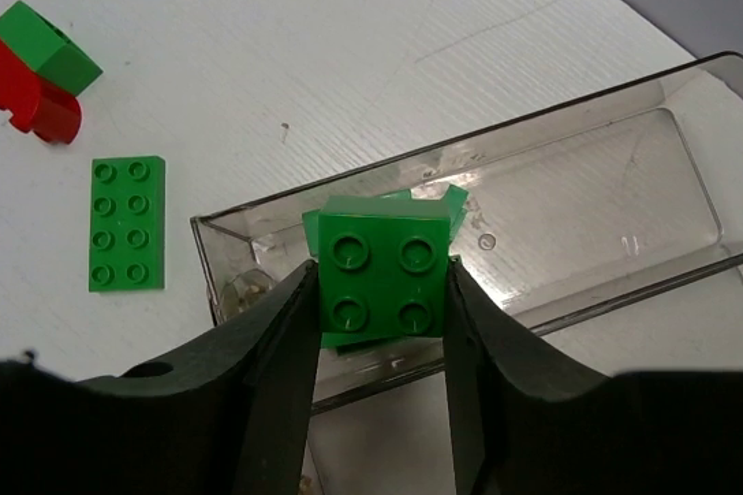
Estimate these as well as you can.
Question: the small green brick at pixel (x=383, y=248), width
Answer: 0.033 m

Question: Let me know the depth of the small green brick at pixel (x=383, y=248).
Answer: 0.139 m

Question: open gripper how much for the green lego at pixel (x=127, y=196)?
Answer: 0.034 m

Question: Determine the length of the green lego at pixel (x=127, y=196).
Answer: 0.063 m

